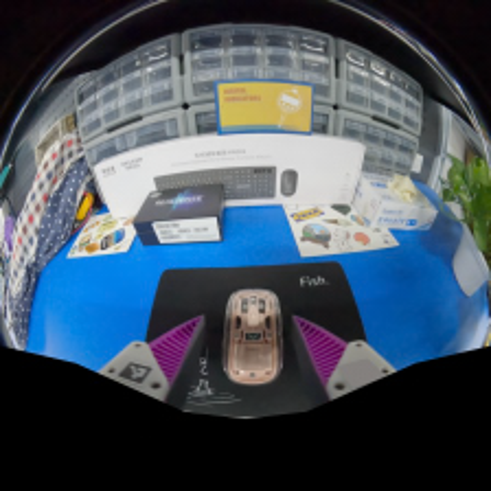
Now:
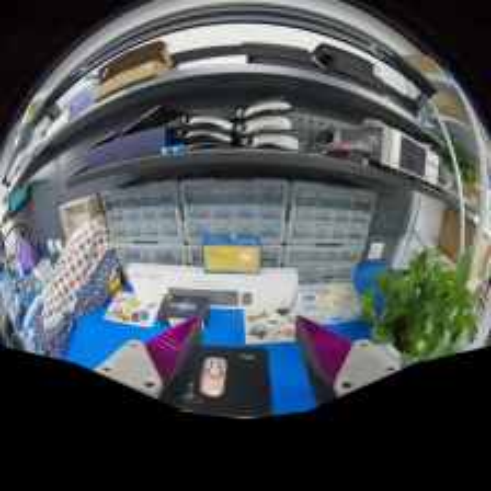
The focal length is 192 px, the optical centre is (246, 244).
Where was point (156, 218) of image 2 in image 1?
[143, 82]
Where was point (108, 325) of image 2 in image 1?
[72, 265]
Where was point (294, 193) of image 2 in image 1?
[342, 48]
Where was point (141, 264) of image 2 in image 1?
[116, 155]
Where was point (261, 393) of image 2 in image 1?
hidden
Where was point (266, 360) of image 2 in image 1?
[345, 284]
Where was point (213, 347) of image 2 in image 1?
[244, 268]
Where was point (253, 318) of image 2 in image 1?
[301, 217]
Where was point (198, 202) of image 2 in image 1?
[207, 48]
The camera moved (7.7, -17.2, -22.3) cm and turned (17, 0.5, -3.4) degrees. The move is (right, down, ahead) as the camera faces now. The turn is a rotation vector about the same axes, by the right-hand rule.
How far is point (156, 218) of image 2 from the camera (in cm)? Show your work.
Same point in image 1: (143, 82)
Lens distortion: too large to triangulate
Estimated depth ≈ 52.4 cm
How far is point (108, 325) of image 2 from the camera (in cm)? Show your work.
Same point in image 1: (72, 265)
Lens distortion: too large to triangulate
Estimated depth ≈ 47.4 cm
